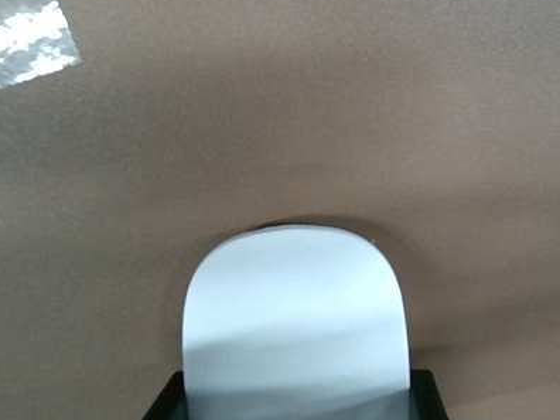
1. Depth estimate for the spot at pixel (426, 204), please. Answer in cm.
14.4 cm
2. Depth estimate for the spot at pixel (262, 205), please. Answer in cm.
14.6 cm
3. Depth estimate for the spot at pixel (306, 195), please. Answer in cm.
14.4 cm
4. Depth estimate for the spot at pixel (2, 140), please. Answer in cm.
14.3 cm
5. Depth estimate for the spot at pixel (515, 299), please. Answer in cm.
15.2 cm
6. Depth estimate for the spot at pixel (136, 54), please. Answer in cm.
13.5 cm
